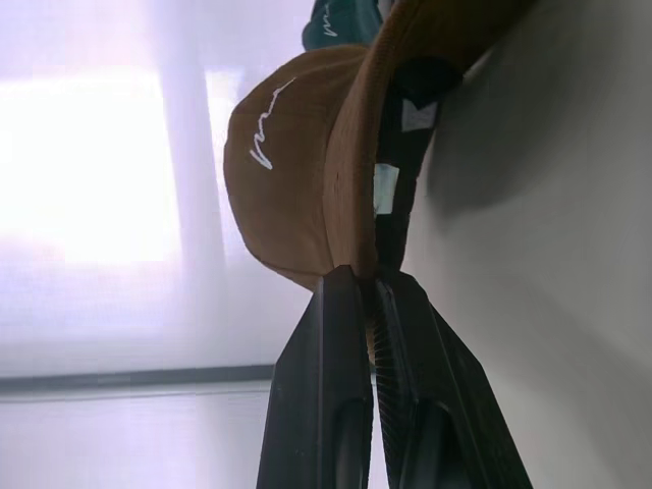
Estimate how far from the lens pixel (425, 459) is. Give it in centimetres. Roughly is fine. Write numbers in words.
Six centimetres
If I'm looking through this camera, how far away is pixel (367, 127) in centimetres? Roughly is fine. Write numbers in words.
Nine centimetres
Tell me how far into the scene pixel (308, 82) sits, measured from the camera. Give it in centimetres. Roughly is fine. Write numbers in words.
Eighteen centimetres
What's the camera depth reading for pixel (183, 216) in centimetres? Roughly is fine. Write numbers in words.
Eighty-two centimetres
